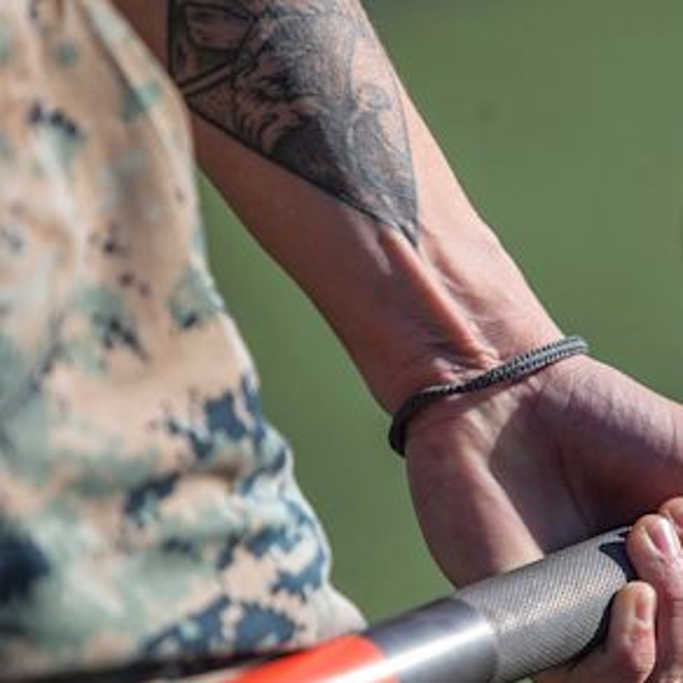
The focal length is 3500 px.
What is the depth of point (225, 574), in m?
0.95
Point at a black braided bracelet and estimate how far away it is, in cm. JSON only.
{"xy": [483, 382], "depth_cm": 108.3}
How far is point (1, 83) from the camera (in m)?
0.92
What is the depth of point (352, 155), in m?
1.07
